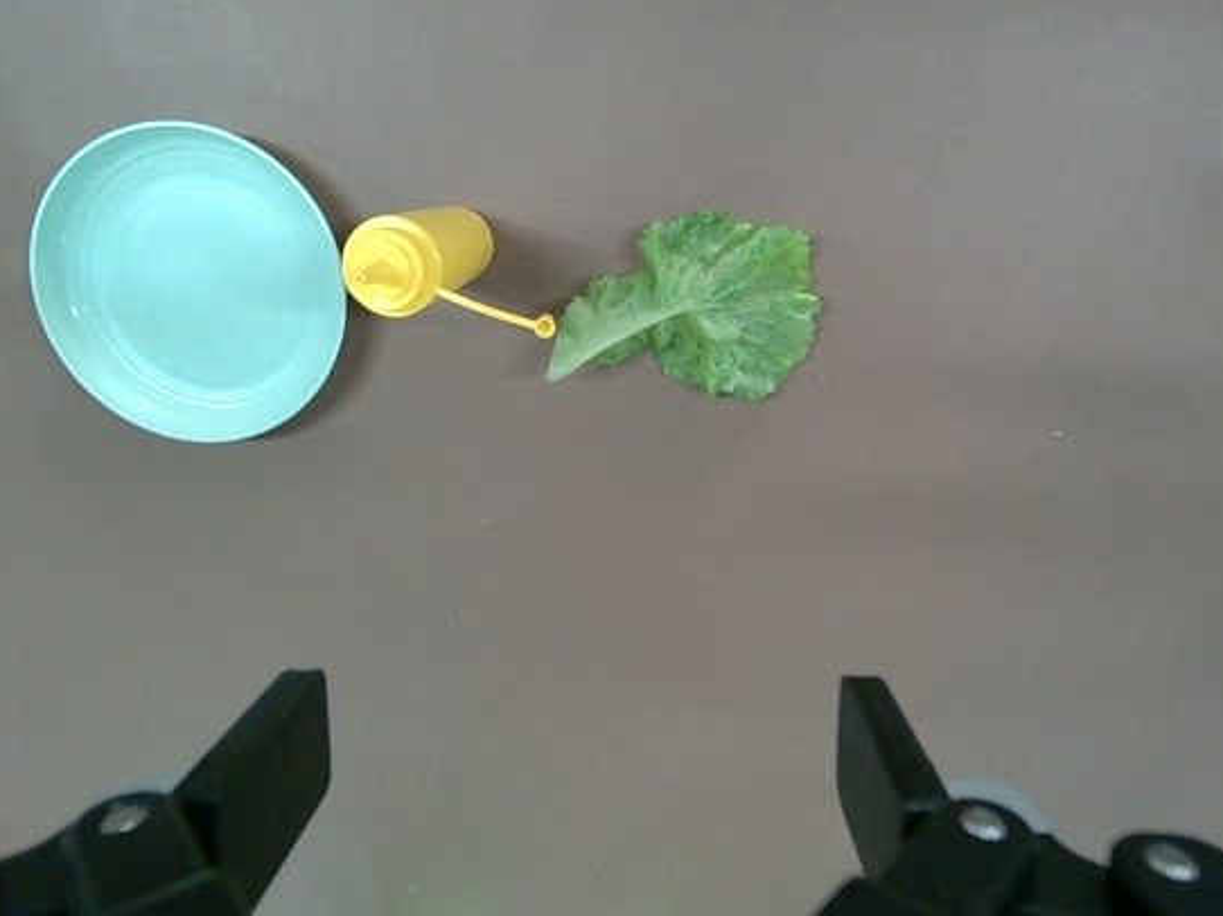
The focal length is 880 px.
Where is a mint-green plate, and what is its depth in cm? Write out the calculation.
Position in the image: (188, 294)
Endpoints: (187, 122), (187, 438)
Size in the image = 438 − 122 = 316 px
Actual size ≈ 19.7 cm
Distance from the camera = focal length × actual size ÷ size in the image = 880 × 19.7 ÷ 316 = 54.9 cm
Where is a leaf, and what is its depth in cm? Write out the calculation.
Position in the image: (725, 305)
Endpoints: (586, 291), (817, 312)
Size in the image = √((817 − 586)² + (312 − 291)²) = 232 px
Actual size ≈ 14.3 cm
Distance from the camera = focal length × actual size ÷ size in the image = 880 × 14.3 ÷ 232 = 54.2 cm
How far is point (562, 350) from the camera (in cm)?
52.8
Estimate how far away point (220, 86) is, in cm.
52.9
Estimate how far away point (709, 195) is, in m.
0.534
